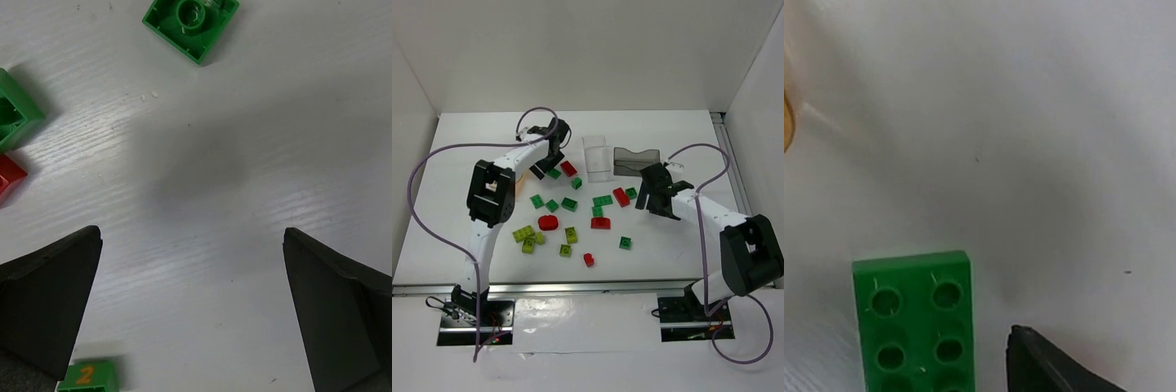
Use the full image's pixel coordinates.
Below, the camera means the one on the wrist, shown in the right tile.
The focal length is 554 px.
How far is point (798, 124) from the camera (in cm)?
13.9
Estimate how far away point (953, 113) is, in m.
0.141
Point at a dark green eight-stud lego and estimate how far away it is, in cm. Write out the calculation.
Position in the image: (915, 357)
Edges: (863, 364), (975, 353)
Apparent span = √((975 − 863)² + (364 − 353)²) = 113 px
Real span ≈ 3.1 cm
Depth = focal length × real span ÷ apparent span = 554 × 3.1 ÷ 113 = 15.2 cm
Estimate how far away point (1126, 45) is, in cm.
14.0
